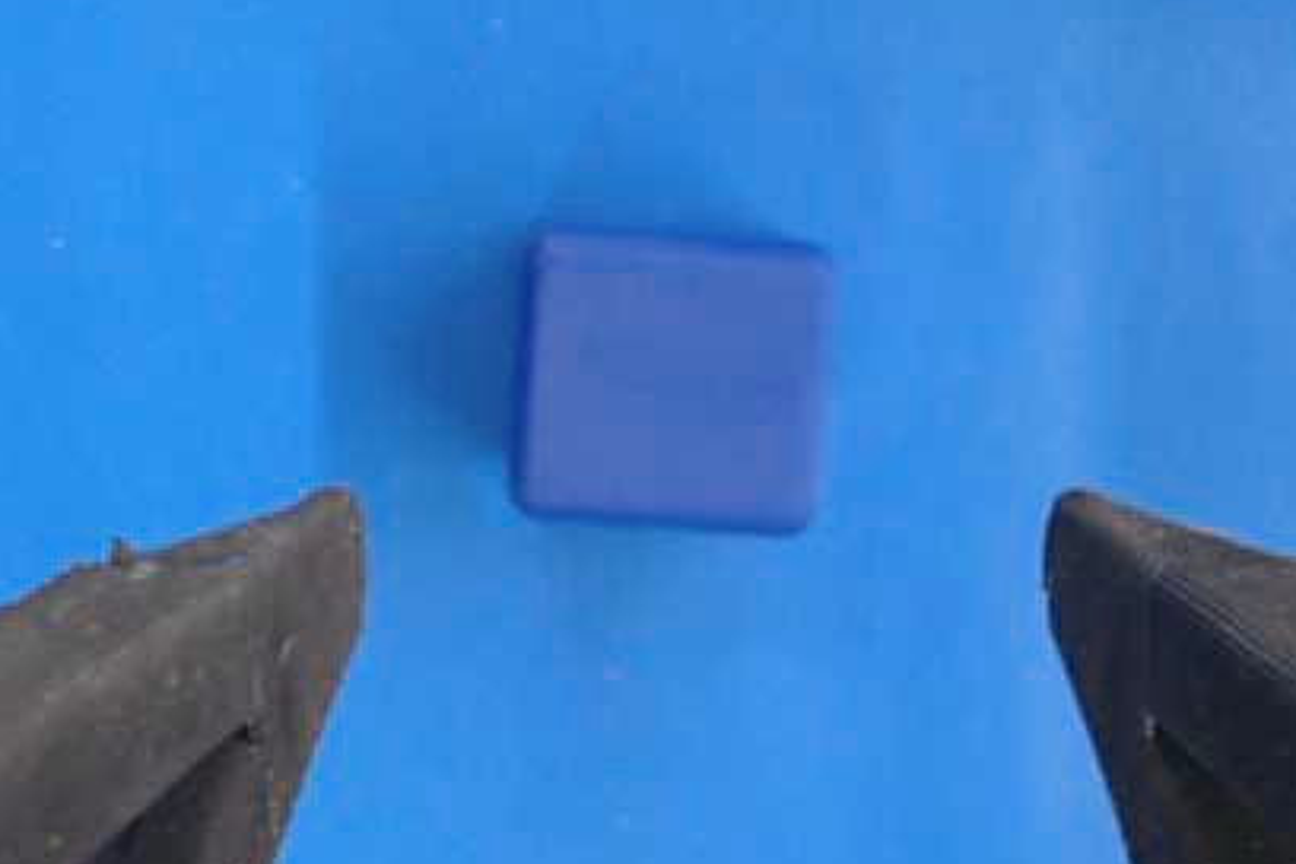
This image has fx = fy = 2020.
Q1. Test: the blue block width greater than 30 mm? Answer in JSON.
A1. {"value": true}

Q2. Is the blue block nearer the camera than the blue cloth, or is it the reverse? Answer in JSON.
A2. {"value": "blue block"}

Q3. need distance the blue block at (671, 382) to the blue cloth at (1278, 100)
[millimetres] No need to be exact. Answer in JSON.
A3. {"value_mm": 109}

